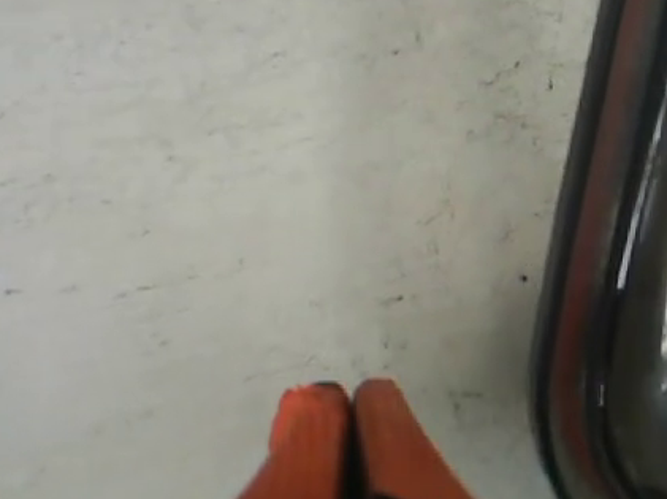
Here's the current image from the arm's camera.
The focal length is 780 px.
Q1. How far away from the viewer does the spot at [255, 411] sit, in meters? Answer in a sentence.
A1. Measured from the camera, the spot at [255, 411] is 0.172 meters away.

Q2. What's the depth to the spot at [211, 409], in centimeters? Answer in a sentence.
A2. The range from the camera to the spot at [211, 409] is 17.1 centimeters.

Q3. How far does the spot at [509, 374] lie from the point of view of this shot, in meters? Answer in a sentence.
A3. In camera coordinates, the spot at [509, 374] has a depth of 0.179 meters.

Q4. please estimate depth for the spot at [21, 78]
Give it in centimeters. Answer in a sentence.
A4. The z-distance from the camera to the spot at [21, 78] is 15.9 centimeters.

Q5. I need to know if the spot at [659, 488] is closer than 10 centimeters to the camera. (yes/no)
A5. no

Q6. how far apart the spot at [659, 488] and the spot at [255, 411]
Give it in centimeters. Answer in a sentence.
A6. A string stretched from the spot at [659, 488] to the spot at [255, 411] would measure 9.6 centimeters.

